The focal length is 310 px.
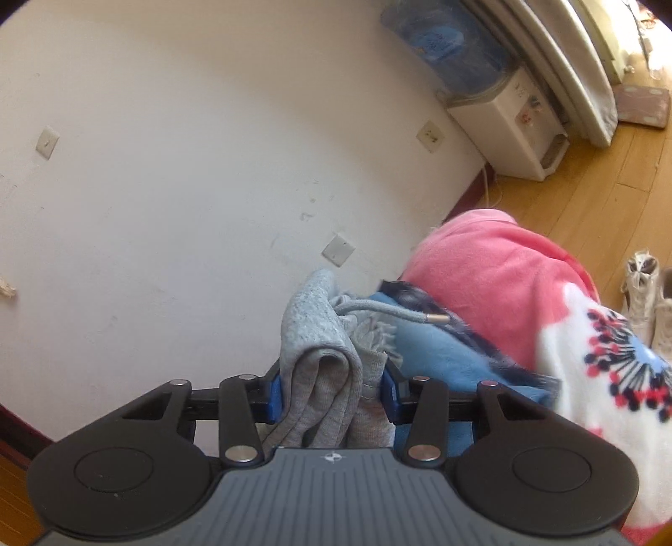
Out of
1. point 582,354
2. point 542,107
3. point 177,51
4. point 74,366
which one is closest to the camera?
point 582,354

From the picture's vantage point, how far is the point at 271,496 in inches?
1.97

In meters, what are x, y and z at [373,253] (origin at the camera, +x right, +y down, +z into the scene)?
(0.134, -0.120, 1.102)

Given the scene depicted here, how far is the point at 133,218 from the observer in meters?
0.824

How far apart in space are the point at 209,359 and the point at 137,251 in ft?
1.617

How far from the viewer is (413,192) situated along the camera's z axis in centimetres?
103.8

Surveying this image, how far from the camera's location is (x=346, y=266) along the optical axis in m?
1.097

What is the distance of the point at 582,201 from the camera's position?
718mm

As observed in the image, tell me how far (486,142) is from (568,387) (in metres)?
1.035

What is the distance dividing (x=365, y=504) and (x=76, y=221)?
113.8cm

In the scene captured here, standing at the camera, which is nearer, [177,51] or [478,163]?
[177,51]

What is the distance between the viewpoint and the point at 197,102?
0.738 meters

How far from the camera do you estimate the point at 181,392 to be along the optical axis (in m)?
0.084

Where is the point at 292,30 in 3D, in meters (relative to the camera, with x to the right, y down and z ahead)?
(-0.128, -0.773, 0.701)

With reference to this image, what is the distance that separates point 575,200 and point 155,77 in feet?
4.363

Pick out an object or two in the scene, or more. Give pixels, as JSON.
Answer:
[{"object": "water dispenser", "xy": [513, 122]}, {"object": "grey garment", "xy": [319, 336]}]

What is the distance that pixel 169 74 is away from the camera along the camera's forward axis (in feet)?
2.195

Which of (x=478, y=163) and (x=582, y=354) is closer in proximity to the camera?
(x=582, y=354)
